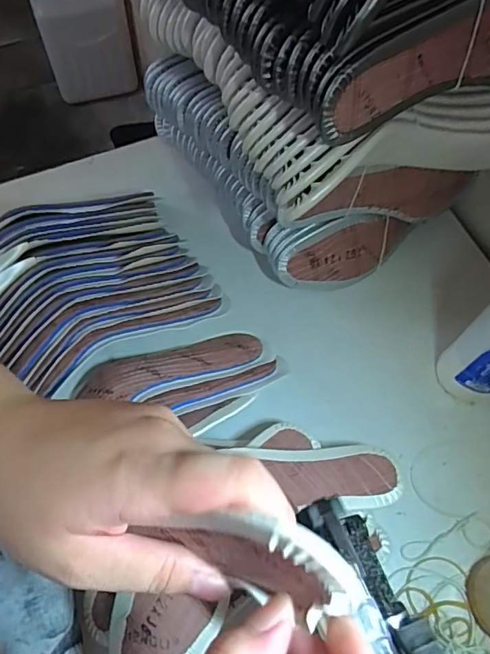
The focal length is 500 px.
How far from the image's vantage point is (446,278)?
1.685ft

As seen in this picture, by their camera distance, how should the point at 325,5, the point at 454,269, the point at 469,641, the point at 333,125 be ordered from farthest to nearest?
the point at 454,269 → the point at 469,641 → the point at 333,125 → the point at 325,5

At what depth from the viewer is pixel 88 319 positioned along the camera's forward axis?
0.43 m

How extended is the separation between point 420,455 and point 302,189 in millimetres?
255

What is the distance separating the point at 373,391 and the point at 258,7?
1.032 feet

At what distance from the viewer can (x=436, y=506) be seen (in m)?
0.42

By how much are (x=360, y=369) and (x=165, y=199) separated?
28.2 cm

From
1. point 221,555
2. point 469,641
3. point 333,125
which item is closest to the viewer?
point 221,555

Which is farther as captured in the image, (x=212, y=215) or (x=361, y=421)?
(x=212, y=215)

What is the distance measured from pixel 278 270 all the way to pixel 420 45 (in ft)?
0.72

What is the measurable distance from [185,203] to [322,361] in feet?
0.77

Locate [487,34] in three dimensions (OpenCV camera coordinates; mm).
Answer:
(141, -170, 313)

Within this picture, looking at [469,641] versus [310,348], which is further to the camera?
[310,348]

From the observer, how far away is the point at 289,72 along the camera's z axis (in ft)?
1.02

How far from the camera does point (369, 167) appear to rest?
426mm

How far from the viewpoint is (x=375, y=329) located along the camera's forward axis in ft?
1.62

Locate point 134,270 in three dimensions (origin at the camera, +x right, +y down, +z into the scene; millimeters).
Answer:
(-105, -52, 470)

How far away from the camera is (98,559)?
0.18 metres

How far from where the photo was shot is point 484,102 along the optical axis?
385 millimetres

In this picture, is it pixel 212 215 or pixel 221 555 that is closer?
pixel 221 555

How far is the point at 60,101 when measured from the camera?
5.510 ft

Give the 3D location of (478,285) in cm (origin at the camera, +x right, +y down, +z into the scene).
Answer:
(22.8, -3.9, 50.5)

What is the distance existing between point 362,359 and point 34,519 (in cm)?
36.2
